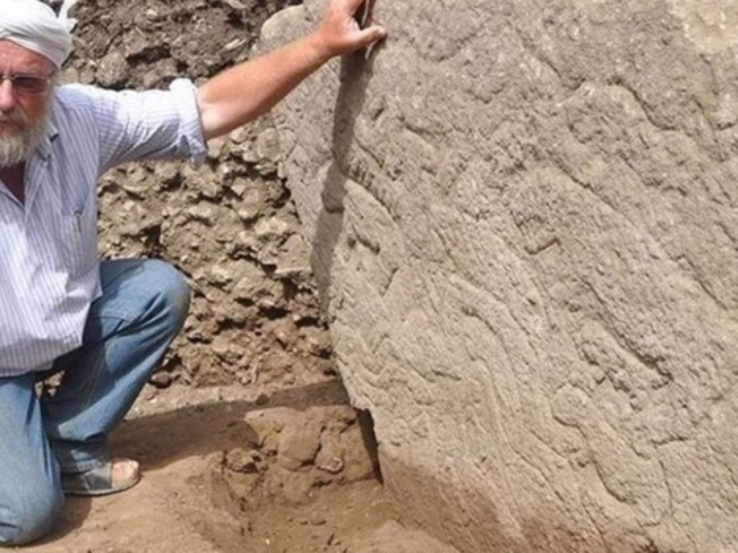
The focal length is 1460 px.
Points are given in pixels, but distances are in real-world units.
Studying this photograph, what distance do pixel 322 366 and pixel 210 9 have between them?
111cm

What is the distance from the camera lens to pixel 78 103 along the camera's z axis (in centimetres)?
350

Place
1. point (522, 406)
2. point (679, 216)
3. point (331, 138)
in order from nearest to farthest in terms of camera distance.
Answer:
point (679, 216)
point (522, 406)
point (331, 138)

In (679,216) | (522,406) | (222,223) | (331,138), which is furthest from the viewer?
(222,223)

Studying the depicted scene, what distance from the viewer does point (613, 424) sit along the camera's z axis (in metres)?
2.60

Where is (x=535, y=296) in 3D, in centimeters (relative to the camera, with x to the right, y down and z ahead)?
(31, 4, 275)

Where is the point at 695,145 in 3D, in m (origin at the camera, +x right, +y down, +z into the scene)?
(0.51, -0.20, 2.29)

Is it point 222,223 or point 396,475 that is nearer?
point 396,475

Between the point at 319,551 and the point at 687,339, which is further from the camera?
the point at 319,551

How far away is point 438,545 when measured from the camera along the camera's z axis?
131 inches

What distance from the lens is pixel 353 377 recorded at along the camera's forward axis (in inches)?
138

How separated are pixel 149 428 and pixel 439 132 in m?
1.48

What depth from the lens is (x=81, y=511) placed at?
347cm

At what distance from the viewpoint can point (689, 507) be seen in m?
2.44

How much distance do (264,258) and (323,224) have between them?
824 mm

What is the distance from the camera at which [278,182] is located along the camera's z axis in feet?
14.1

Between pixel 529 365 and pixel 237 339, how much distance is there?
1.76 meters

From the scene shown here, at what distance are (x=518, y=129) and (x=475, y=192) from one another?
0.21 meters

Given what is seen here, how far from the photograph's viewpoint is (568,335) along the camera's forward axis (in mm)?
2681

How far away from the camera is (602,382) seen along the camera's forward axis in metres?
2.61

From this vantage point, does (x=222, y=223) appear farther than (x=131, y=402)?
Yes

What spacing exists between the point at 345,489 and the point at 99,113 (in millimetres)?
1151

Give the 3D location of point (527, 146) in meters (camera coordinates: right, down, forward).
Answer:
(0.29, -0.24, 2.69)
